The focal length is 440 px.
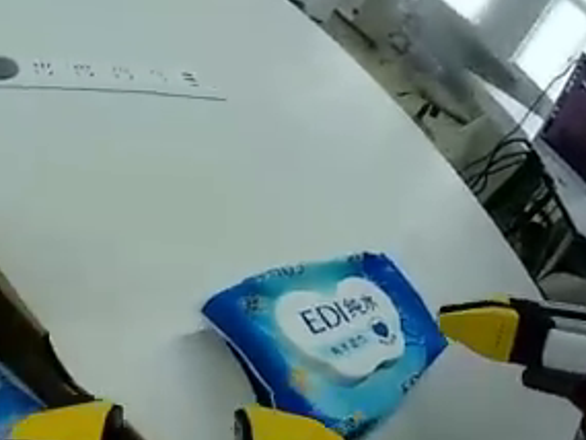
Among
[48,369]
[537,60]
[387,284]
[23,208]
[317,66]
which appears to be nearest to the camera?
[48,369]

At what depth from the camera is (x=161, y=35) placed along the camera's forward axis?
50.4 cm

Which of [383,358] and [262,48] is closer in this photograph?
[383,358]

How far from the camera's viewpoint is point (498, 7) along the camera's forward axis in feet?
11.831

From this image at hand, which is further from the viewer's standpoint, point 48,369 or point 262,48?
point 262,48

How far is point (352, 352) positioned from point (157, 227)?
16.1 cm

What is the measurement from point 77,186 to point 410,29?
3.952 meters

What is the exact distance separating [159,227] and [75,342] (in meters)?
0.112

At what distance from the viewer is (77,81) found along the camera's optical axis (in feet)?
1.175

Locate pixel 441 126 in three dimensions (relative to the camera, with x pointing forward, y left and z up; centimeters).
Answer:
(261.7, -96.7, 57.0)

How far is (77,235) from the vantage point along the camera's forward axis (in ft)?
0.841

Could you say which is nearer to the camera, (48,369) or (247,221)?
(48,369)

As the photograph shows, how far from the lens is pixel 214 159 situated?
387 millimetres

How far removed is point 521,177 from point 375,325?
879mm

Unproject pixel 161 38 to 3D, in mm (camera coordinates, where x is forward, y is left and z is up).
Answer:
(501, 159, 234)

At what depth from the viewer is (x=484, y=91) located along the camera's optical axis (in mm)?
1930

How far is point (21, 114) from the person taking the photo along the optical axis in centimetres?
29.4

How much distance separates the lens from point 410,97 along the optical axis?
2.726m

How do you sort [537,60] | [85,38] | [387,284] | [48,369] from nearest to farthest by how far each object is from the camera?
[48,369] → [387,284] → [85,38] → [537,60]

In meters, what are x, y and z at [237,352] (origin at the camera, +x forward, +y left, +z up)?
(0.261, 0.032, -0.083)

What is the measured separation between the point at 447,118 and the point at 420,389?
101.81 inches

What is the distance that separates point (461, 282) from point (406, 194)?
5.39 inches

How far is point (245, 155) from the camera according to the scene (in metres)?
0.418
